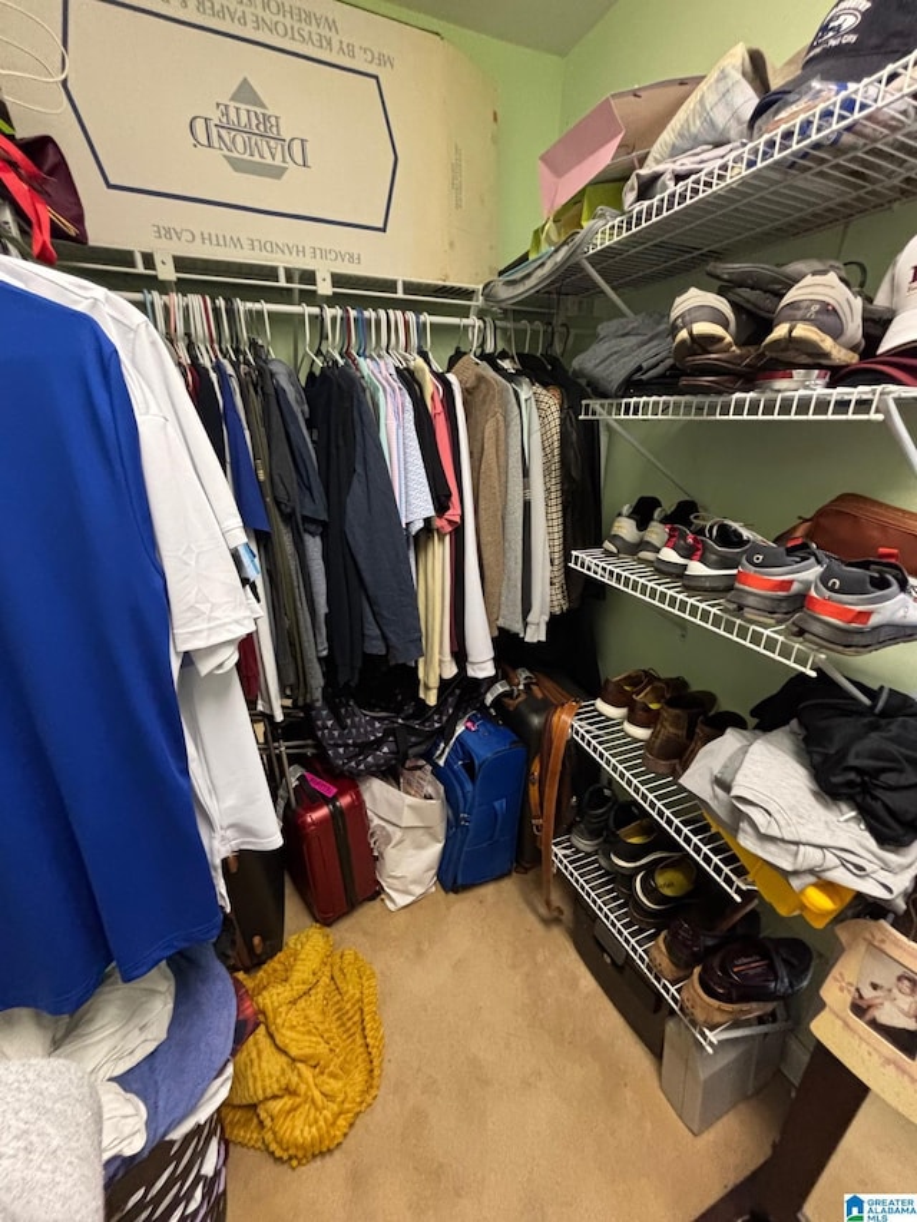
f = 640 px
* **sensor-to-metal closet rod located at [380, 310] distance:** 1.70 m
* **depth order the shoe pair on rack located at [793, 330] vs the yellow knit blanket - farther:** the yellow knit blanket
* **the black bag located at [387, 731] observed depth:** 1.78 m
* **the surface at [446, 742] observed depth:** 1.84 m
* **camera depth of the surface at [122, 29]:** 1.37 m
* **which nearer the surface at [328, 63] or the surface at [824, 469]:** the surface at [824, 469]
